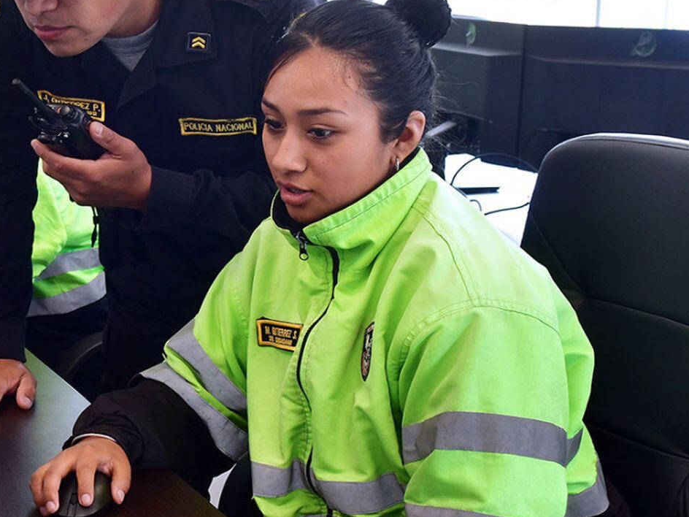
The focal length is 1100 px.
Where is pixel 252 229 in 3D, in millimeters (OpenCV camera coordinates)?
(-127, -40, 1508)

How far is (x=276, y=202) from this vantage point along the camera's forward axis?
121 cm

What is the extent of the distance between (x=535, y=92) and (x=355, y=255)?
1.56 m

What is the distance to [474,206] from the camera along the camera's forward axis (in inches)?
50.5

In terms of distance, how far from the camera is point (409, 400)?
1.09 m

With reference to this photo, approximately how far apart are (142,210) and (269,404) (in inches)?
14.7

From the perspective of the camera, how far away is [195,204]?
144cm

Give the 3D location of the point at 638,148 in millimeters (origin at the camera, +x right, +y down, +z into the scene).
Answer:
(339, -129, 1318)

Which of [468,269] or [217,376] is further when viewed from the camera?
[217,376]

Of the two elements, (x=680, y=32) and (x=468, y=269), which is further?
(x=680, y=32)

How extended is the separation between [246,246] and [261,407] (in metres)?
0.22

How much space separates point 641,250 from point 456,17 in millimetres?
1716

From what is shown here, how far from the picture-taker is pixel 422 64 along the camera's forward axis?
1249mm

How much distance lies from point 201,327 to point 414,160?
0.33 m

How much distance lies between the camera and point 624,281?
4.36ft

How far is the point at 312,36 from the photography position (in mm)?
1196

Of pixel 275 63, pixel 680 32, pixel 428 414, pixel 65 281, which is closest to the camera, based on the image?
pixel 428 414

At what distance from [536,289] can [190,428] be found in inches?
16.8

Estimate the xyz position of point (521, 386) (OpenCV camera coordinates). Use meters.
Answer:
(0.16, 0.12, 1.04)

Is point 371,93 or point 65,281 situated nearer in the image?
point 371,93

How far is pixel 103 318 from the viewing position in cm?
204

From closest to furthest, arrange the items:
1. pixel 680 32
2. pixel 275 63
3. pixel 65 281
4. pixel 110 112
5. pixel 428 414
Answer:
pixel 428 414 → pixel 275 63 → pixel 110 112 → pixel 65 281 → pixel 680 32

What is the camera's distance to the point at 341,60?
3.86 ft
